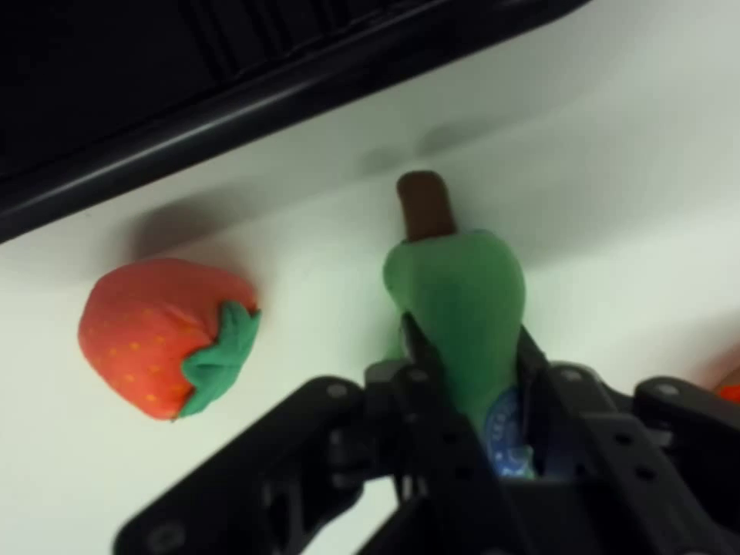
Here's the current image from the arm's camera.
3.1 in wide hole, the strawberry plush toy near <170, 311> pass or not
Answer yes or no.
Yes
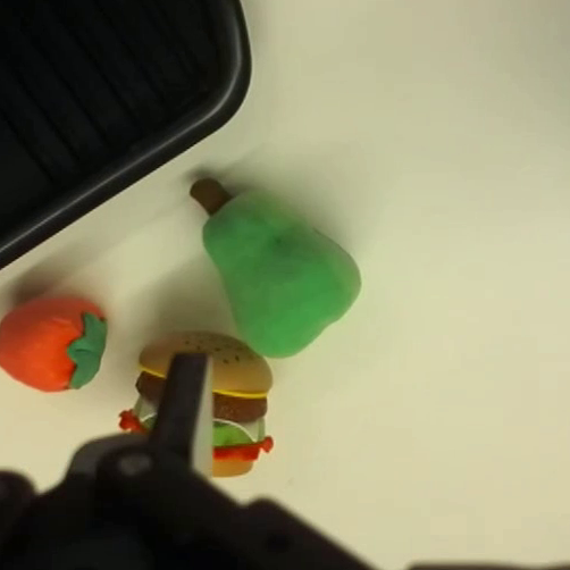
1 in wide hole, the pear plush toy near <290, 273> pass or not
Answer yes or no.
No
